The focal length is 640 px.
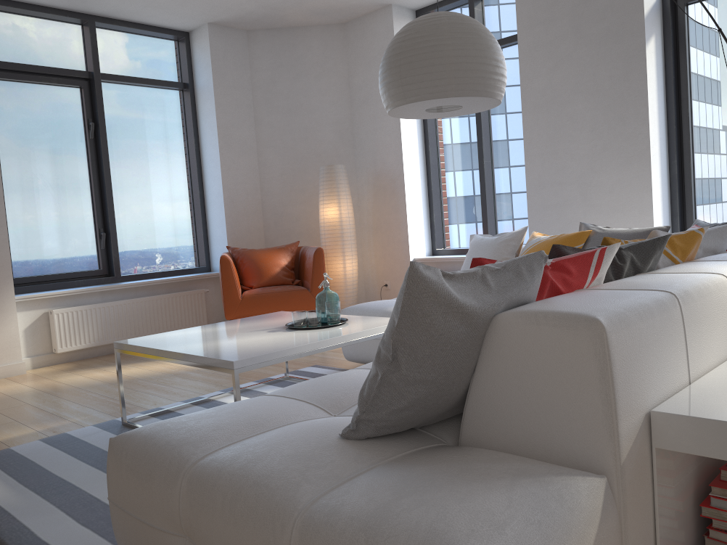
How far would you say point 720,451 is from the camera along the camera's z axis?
1.27 meters

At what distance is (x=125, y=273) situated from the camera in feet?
19.9

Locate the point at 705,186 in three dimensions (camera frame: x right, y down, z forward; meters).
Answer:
(2.52, -0.64, 4.72)

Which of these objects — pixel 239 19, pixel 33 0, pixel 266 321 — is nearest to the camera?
pixel 266 321

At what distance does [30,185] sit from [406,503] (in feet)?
17.6

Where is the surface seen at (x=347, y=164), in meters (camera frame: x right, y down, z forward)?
(-0.17, -1.11, 6.59)

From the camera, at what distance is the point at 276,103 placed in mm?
6544

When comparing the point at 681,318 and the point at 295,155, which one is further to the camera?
the point at 295,155

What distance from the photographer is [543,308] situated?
140cm

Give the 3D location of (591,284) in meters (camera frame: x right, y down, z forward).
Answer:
(0.65, 0.04, 1.84)

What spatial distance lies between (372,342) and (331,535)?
2.90m

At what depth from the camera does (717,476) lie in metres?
1.54

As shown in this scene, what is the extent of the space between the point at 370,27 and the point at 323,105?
882mm

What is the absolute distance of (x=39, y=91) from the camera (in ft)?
18.2

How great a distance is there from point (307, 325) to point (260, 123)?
376 cm

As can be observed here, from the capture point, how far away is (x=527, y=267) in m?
1.59

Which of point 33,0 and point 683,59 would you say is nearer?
point 683,59

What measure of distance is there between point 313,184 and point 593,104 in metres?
2.89

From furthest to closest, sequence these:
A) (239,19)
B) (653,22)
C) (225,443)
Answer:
(239,19) > (653,22) > (225,443)

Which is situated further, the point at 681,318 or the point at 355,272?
the point at 355,272

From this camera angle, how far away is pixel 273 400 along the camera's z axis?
1.96m

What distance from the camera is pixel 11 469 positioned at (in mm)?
2761

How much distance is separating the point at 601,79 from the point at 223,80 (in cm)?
353
